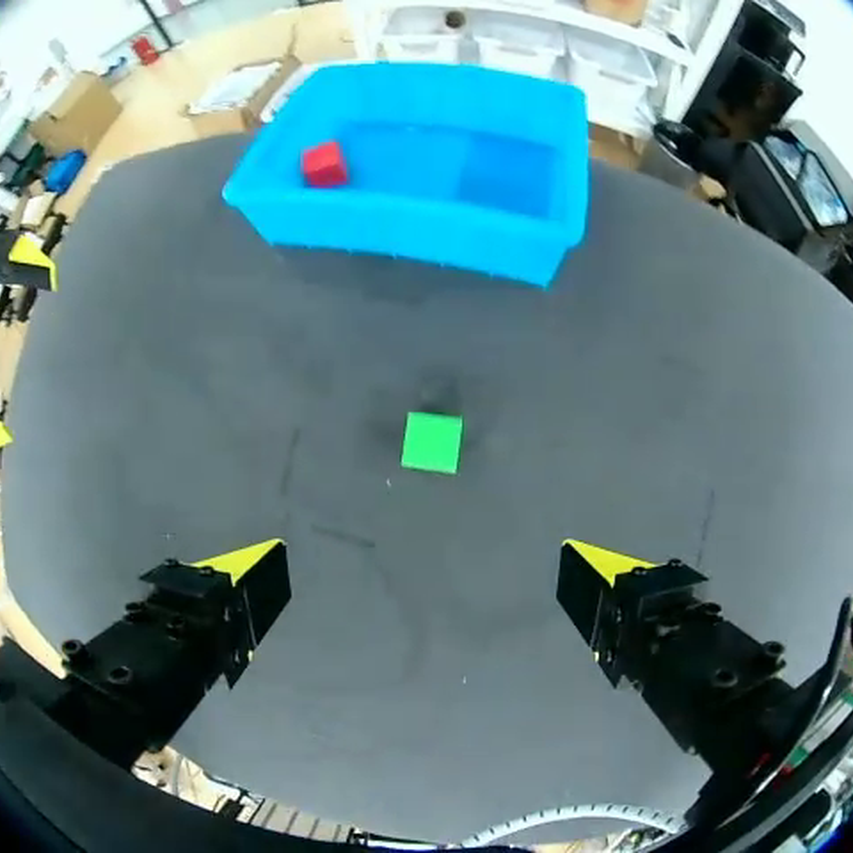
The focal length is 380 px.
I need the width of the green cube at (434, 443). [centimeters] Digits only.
2.9

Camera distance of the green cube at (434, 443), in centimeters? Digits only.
19.9

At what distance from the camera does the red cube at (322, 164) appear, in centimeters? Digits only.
22.7

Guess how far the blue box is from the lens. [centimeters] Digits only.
23.2

